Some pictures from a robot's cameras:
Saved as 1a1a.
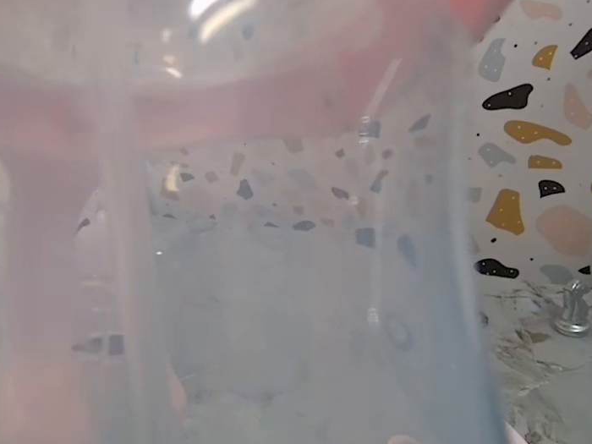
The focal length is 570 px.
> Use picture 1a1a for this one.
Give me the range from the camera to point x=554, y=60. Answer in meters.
0.695 meters
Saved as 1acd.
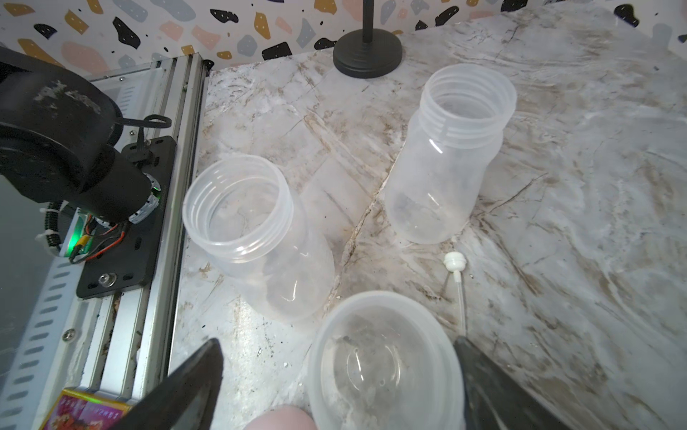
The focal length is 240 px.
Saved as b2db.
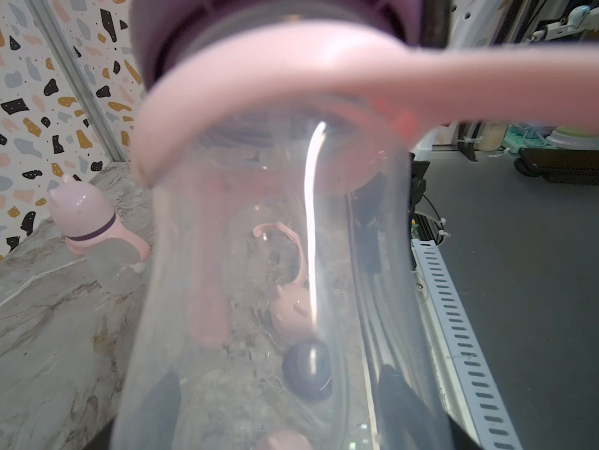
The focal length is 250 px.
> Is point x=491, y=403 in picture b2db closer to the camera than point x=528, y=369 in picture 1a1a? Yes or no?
Yes
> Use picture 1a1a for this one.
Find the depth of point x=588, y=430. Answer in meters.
0.510 meters
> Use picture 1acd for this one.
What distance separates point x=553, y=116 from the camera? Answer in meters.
0.314 meters
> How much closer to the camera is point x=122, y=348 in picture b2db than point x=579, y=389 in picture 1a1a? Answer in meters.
0.223 meters
